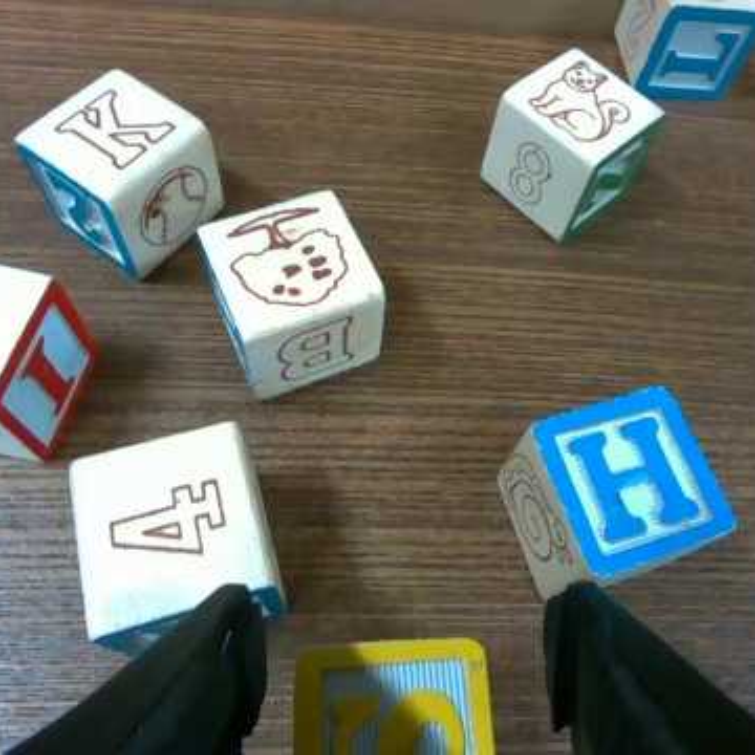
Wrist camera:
Input: Which of the brown drawing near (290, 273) or the blue-marked cube near (607, 481) sits with a smaller gap to the image's lower border?
[a] the brown drawing
[b] the blue-marked cube
Output: [b] the blue-marked cube
Input: If this photo were printed and then turned round through a half circle, which side would the blue-marked cube near (607, 481) be on, left or right?
[a] left
[b] right
Output: [a] left
Input: If a zoomed-in crop is centered on the blue-marked cube near (607, 481) and I want it on the brown drawing instead, which way do I slide the crop, right or left?
[a] right
[b] left
Output: [b] left
Input: If you crop this photo a little at a time from the bottom edge, which of the brown drawing or the blue-marked cube near (607, 481) gets cut off first?
[a] the brown drawing
[b] the blue-marked cube
Output: [b] the blue-marked cube
